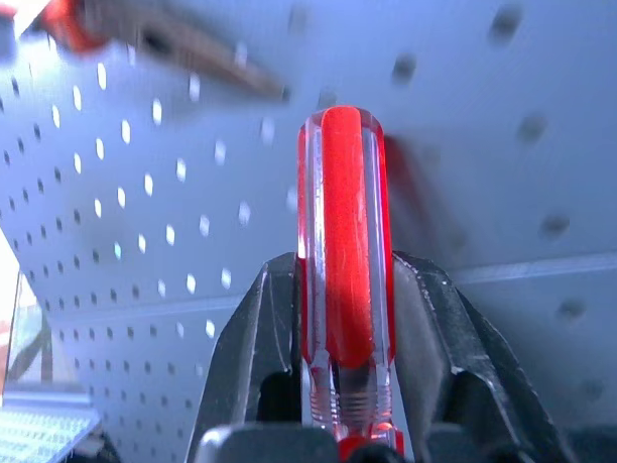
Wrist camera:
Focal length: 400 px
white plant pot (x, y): Can't see any white plant pot.
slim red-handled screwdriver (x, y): (x=344, y=261)
